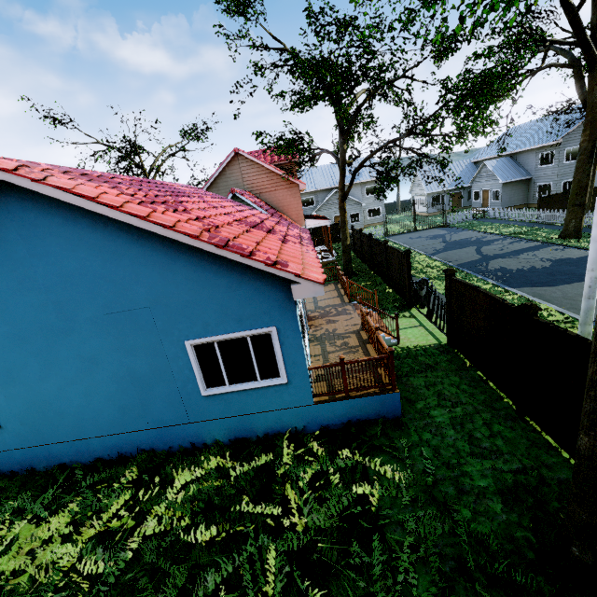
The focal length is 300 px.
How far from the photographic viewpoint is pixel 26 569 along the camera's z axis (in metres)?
5.42

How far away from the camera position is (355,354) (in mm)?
8758

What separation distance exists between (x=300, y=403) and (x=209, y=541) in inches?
119

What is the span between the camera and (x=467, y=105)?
20594 mm

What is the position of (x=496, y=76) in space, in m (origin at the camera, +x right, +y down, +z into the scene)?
(8.49, -9.49, 12.79)

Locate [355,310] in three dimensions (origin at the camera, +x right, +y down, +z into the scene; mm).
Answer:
(2311, 470, 12023)

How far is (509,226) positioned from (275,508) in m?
30.4

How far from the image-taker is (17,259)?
19.4 feet

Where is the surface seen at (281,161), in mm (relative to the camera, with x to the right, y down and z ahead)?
(-1277, -10115, 22094)

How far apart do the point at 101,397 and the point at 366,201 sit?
4069 cm

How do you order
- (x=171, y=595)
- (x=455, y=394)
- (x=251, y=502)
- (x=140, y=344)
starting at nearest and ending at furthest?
(x=171, y=595), (x=251, y=502), (x=140, y=344), (x=455, y=394)

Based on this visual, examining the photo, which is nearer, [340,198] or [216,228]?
[216,228]

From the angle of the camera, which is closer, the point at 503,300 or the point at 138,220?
the point at 138,220

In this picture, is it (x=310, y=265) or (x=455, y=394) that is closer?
(x=310, y=265)

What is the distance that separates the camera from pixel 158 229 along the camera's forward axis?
17.9 feet

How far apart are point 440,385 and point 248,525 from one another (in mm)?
5709

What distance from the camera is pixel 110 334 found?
6.43 metres

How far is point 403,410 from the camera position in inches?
290

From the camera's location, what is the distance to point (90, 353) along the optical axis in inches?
259

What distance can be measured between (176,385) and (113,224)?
367 centimetres

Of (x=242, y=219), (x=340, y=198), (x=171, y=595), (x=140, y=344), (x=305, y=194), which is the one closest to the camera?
(x=171, y=595)

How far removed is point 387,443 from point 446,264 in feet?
52.6

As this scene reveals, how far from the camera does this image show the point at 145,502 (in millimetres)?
6258
